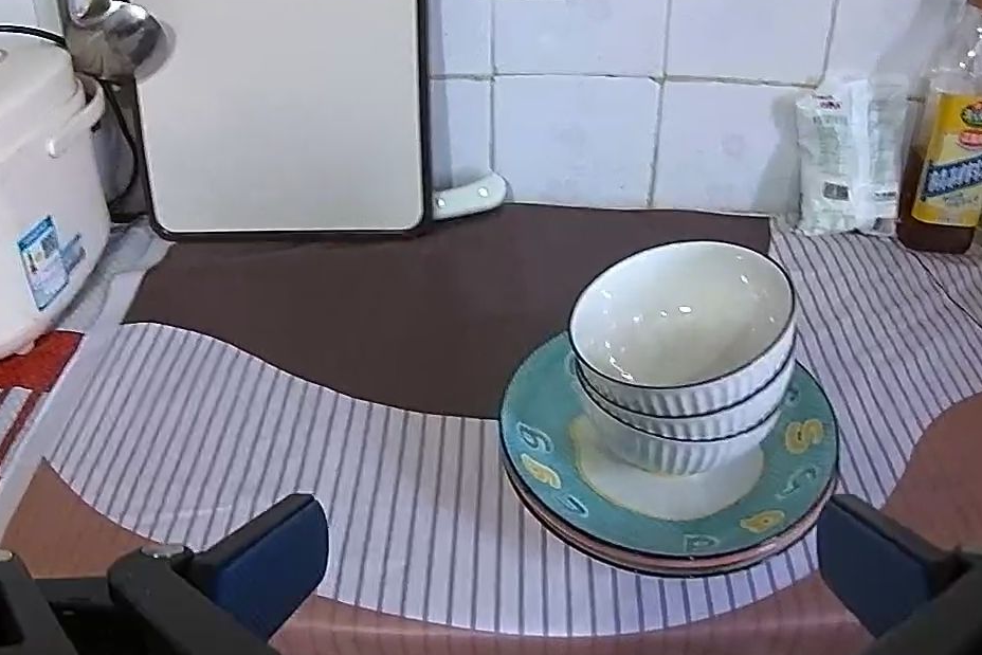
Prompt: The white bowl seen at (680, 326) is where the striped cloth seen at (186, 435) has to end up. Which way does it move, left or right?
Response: right

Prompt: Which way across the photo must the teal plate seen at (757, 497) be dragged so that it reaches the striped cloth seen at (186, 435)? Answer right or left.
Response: left

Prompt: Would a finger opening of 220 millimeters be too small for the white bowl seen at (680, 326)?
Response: No

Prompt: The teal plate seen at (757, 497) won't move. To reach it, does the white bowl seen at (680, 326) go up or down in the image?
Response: down

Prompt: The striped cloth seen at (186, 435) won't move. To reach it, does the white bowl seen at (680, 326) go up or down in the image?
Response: down

